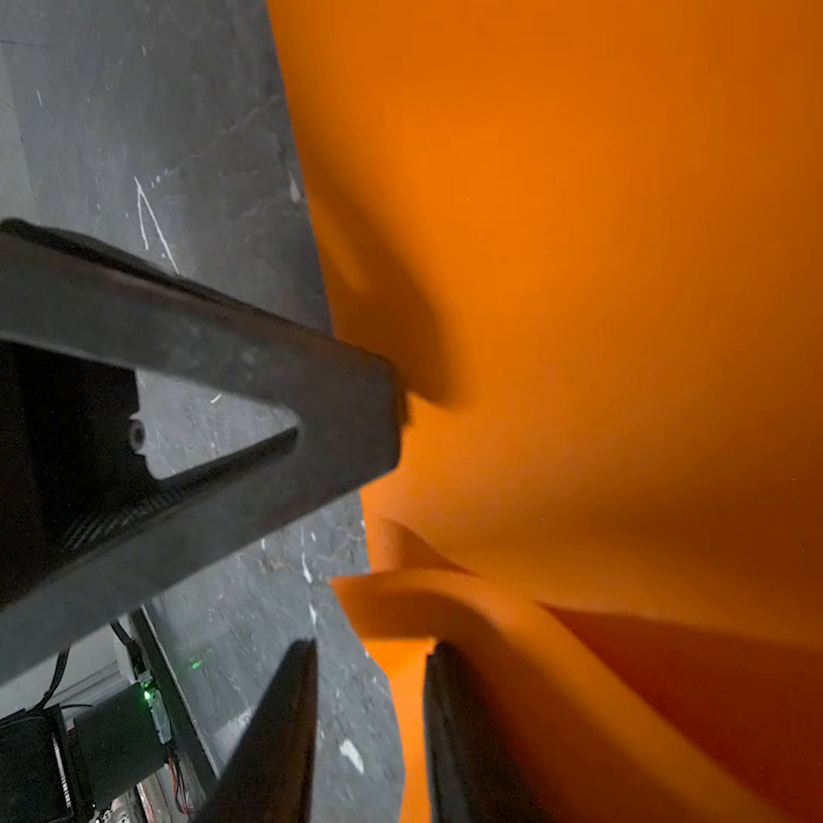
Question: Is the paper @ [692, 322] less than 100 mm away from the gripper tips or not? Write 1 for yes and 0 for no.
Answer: 1

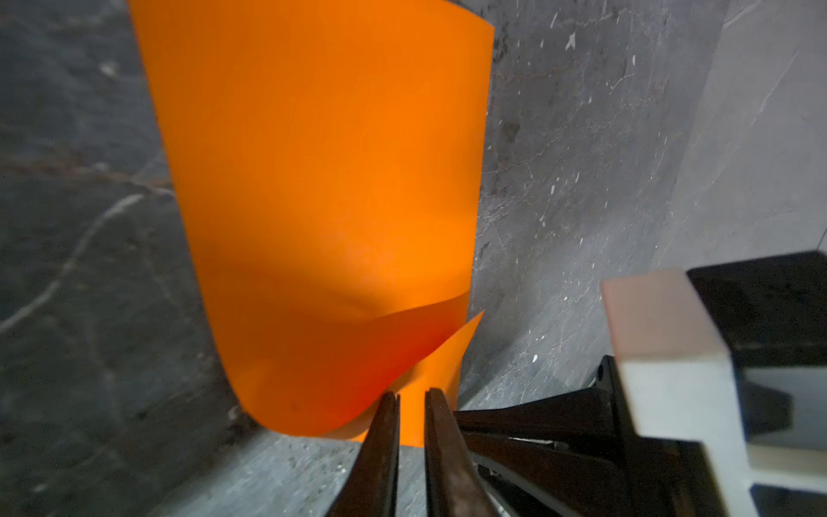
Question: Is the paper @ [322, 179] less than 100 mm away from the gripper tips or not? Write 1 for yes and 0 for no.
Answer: 1

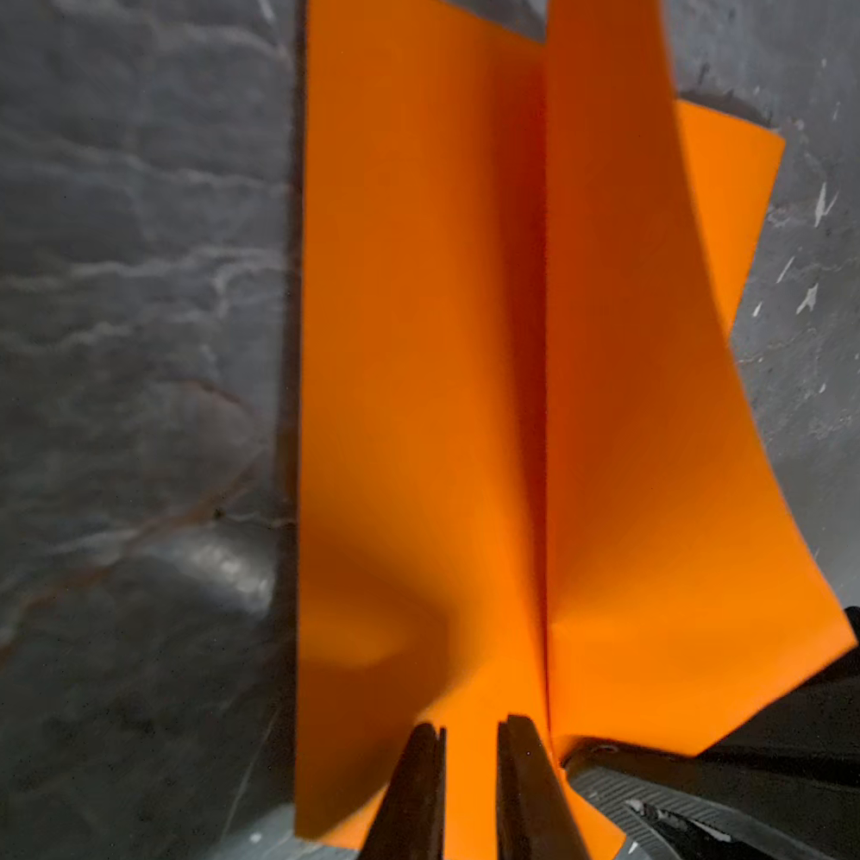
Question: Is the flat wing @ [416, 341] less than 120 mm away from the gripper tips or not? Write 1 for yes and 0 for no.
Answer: 1

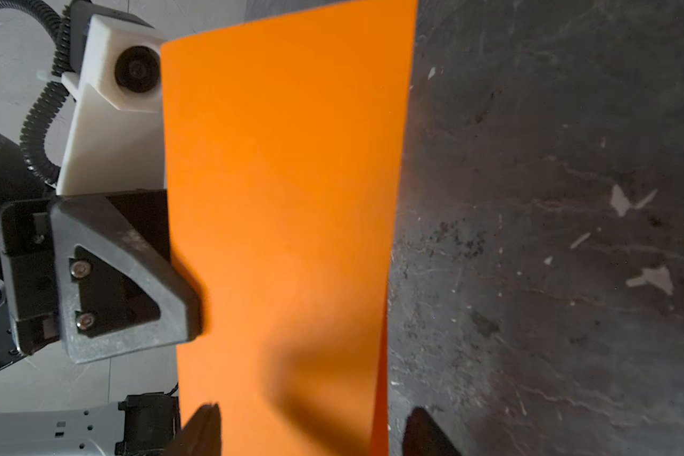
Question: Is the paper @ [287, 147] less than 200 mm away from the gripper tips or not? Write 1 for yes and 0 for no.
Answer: 1

